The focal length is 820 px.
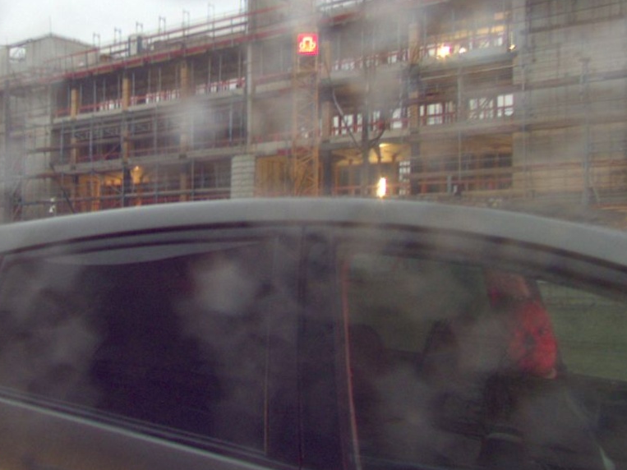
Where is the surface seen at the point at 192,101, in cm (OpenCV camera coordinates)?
(-828, -896, 5618)

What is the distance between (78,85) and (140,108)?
8.12 m

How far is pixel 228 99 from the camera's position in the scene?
5413 centimetres

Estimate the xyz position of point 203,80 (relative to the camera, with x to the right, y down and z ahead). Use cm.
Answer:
(-855, -1170, 6397)

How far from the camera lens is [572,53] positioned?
45165 millimetres

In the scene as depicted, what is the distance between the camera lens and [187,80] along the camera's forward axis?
186ft

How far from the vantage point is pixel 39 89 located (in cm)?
6283

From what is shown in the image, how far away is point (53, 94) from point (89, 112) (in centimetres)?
421

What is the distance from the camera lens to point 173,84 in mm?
63595

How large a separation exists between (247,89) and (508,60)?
1582 centimetres

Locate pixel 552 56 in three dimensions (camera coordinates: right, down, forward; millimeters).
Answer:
(11530, -8736, 45565)

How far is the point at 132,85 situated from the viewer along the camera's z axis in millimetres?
59199

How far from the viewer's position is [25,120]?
6462cm

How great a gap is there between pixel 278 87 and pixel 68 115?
18990 mm

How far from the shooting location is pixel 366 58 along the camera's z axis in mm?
10929

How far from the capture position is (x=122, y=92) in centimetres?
5913
